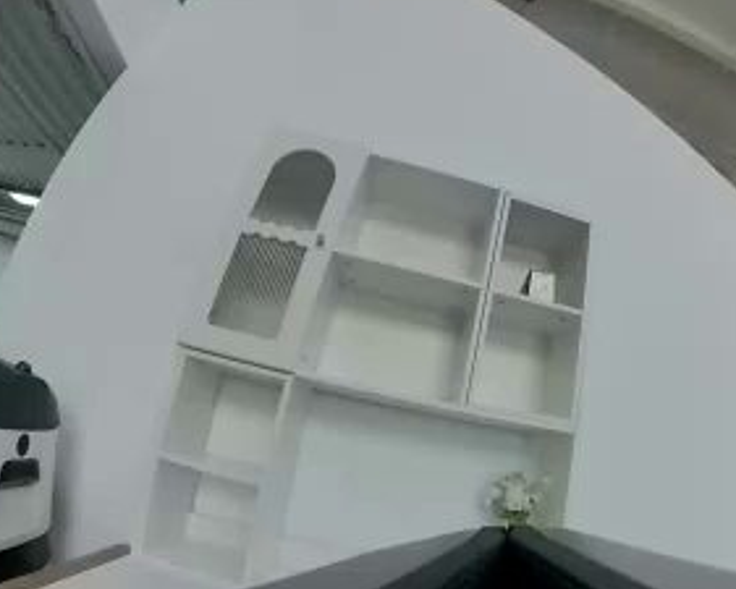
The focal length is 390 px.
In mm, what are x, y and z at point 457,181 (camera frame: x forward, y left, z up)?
(1104, -240, 325)

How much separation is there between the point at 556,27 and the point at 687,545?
5130mm

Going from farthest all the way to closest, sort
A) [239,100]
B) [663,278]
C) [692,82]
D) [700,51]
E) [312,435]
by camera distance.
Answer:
[692,82], [700,51], [239,100], [663,278], [312,435]

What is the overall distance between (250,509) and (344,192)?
0.87 meters

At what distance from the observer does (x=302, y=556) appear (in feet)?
3.20

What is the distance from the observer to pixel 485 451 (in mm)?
1046

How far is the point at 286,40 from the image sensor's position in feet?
5.47

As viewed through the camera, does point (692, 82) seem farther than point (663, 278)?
Yes

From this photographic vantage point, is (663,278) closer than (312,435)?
No

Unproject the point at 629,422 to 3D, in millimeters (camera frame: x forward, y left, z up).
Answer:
(1024, -813, -409)

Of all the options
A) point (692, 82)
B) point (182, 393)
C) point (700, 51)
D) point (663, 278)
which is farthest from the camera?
point (692, 82)

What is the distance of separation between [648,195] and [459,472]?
1.34m

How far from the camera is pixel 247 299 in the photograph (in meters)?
0.98

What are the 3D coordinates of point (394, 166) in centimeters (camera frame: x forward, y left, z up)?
(113.6, -6.4, 36.6)

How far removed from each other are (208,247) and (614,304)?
1352mm

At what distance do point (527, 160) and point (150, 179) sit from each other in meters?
1.36

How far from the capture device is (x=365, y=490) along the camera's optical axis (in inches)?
40.56

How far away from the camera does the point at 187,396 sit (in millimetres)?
975

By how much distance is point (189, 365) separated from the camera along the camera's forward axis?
0.97 m

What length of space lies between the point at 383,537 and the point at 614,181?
1.54m

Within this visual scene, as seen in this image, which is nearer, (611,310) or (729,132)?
(611,310)

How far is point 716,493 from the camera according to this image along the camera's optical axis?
2.961 ft

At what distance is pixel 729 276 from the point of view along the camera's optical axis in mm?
1213
